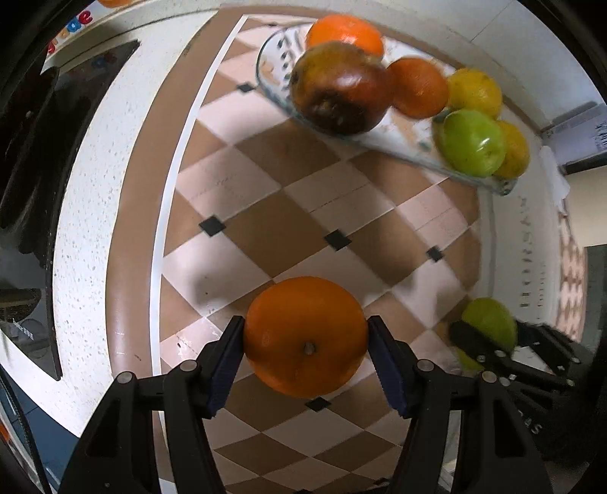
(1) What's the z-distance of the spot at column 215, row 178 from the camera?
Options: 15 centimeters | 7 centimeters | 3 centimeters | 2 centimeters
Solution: 15 centimeters
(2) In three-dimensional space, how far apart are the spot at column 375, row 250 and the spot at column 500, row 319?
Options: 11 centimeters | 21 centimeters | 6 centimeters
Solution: 11 centimeters
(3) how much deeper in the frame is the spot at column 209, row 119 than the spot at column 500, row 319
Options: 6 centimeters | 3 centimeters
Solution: 3 centimeters
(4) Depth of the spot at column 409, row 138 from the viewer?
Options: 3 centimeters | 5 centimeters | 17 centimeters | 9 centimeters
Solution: 17 centimeters
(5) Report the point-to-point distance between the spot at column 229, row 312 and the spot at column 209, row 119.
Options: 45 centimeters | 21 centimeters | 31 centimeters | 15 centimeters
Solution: 15 centimeters
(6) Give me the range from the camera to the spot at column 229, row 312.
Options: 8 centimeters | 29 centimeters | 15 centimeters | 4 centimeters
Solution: 15 centimeters
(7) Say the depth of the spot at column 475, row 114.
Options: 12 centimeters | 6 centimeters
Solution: 12 centimeters
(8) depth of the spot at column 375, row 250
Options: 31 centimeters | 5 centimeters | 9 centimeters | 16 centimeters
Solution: 16 centimeters
